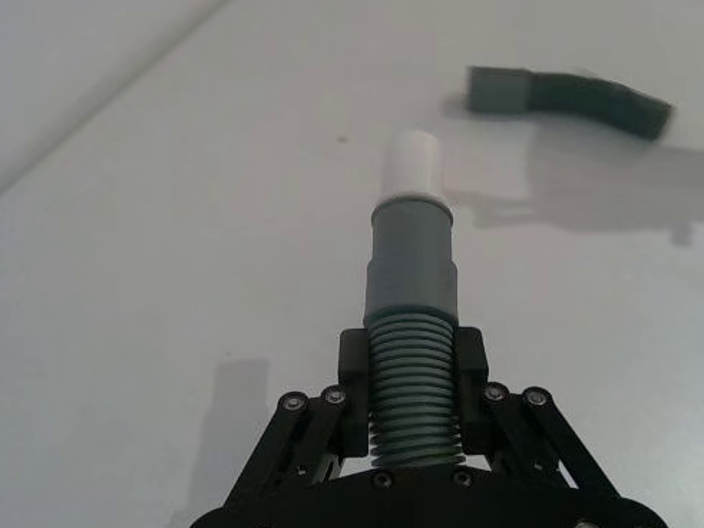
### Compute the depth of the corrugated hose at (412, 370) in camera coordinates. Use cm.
15.4

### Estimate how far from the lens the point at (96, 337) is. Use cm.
27.3

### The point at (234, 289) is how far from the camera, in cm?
29.0

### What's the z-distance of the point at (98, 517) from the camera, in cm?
22.4

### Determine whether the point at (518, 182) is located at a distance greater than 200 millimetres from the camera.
Yep.

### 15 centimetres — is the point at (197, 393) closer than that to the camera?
Nope.

